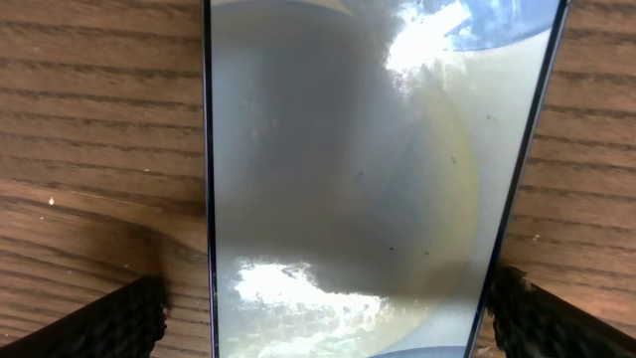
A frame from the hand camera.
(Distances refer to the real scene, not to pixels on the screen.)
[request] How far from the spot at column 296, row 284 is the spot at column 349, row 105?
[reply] approx. 5.0cm
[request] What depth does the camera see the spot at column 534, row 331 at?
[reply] approx. 7.9cm
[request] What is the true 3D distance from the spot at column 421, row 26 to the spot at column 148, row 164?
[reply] approx. 7.4cm
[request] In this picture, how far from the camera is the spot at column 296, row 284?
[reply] approx. 8.8cm
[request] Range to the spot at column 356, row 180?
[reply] approx. 7.9cm
